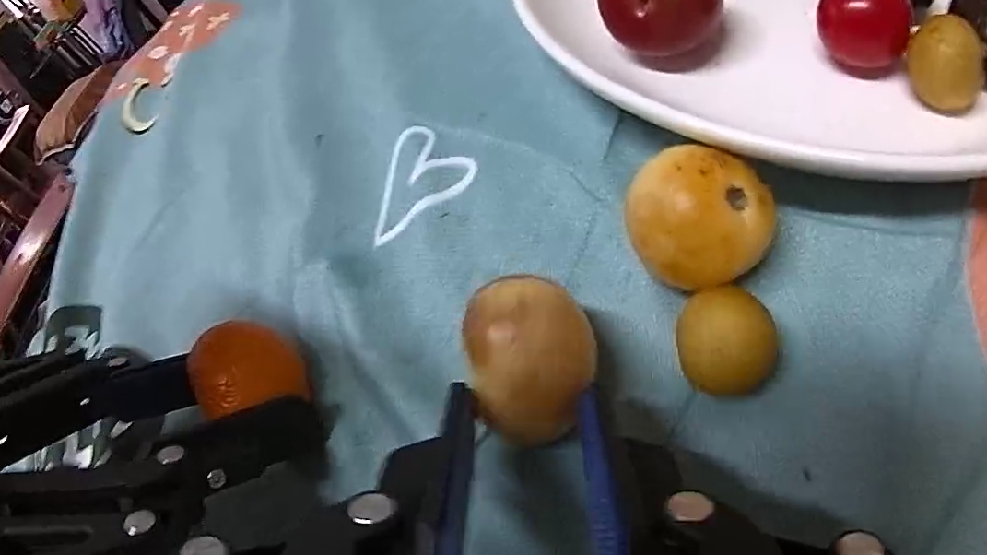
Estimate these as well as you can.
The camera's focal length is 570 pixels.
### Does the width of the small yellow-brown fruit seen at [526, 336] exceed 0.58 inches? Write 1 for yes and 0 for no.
1

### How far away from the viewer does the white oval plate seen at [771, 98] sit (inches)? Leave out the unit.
6.5

